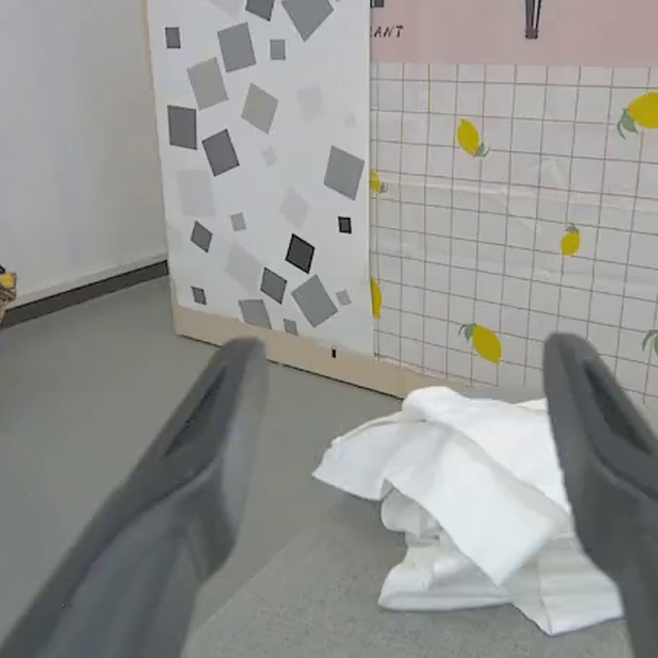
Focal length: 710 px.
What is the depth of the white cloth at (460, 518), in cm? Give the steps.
Physical size ≈ 12.2 cm
Opposite edges: (412, 394), (493, 604)
Size in the image = √((493 - 412)² + (604 - 394)²) = 225 px
Distance from the camera = focal length × physical size / size in the image = 710 × 12.2 / 225 = 38.5 cm
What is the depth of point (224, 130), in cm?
138.4
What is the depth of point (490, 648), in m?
0.353
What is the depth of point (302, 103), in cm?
127.2
